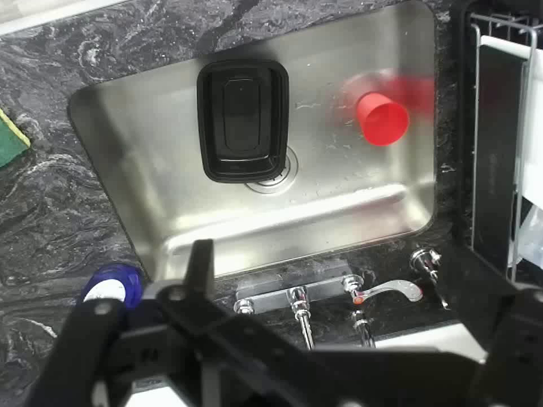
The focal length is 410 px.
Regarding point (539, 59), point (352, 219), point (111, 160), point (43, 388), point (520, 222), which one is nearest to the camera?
point (43, 388)

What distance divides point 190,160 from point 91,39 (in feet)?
0.971

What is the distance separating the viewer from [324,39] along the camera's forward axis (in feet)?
2.263

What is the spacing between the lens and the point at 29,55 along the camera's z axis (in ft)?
1.782

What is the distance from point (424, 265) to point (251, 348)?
785 millimetres

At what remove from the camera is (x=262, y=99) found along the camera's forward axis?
2.418 ft

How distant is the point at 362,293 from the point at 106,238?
1.578 feet

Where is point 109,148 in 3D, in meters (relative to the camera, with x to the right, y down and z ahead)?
(-0.284, -0.097, 0.715)

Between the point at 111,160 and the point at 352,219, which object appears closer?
the point at 111,160

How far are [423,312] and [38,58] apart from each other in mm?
774

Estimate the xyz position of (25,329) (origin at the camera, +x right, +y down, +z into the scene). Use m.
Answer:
(-0.491, 0.253, 0.808)

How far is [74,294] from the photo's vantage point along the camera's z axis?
0.770 m

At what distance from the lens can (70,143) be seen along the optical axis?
615mm

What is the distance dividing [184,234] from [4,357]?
1.496 ft

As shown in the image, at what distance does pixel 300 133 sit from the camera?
78.0 cm

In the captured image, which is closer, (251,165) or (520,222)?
(520,222)

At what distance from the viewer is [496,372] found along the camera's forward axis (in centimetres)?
8.0

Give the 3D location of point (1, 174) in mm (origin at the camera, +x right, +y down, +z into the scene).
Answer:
(-419, -44, 628)

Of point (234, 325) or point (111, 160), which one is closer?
point (234, 325)

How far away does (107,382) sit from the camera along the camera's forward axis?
8.7 cm

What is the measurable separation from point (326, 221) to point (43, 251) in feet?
1.758

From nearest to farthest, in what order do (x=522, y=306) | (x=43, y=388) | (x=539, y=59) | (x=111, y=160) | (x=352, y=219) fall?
(x=43, y=388) → (x=522, y=306) → (x=539, y=59) → (x=111, y=160) → (x=352, y=219)

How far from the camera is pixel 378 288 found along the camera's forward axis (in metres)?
0.797
